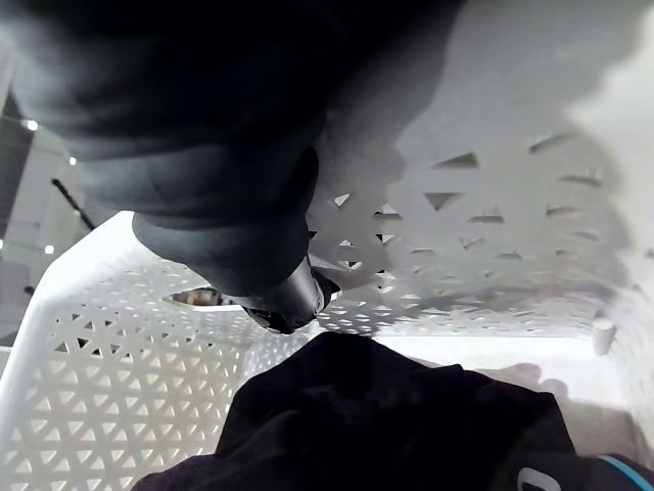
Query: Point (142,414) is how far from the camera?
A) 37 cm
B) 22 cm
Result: B) 22 cm
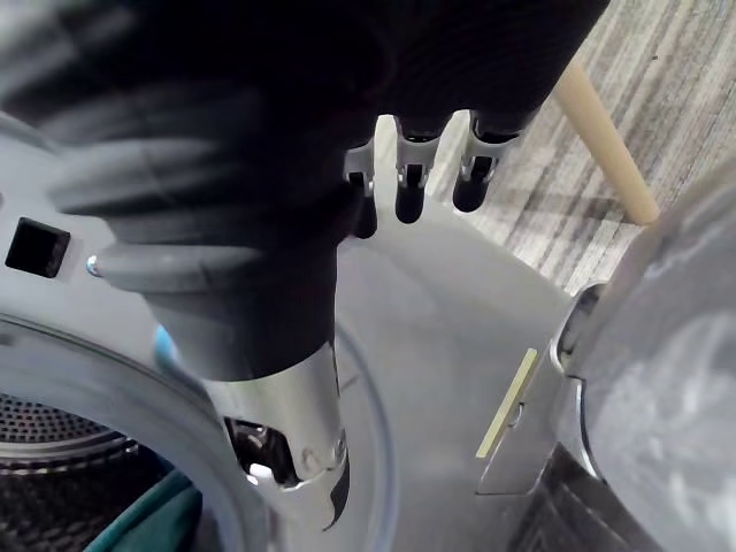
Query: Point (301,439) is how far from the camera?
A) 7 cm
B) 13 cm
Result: A) 7 cm
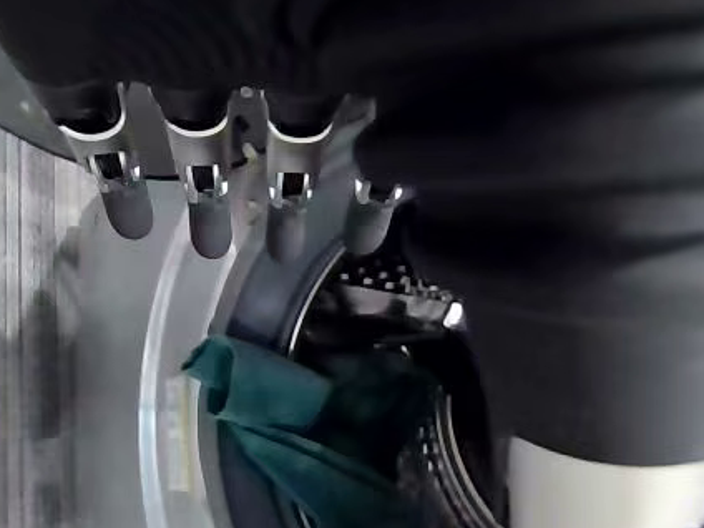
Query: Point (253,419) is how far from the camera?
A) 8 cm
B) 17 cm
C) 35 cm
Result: C) 35 cm
